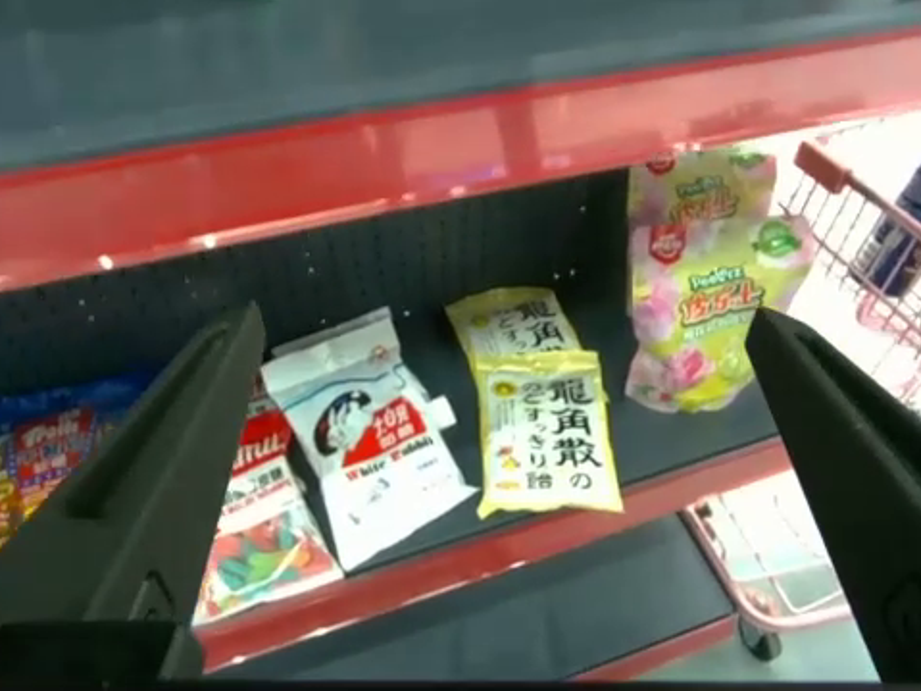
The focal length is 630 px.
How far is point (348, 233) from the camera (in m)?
0.637
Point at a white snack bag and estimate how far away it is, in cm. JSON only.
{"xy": [345, 391], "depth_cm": 61.0}
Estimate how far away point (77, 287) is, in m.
0.578
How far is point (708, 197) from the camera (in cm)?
67.4
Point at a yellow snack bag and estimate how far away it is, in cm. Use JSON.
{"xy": [547, 451], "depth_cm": 59.7}
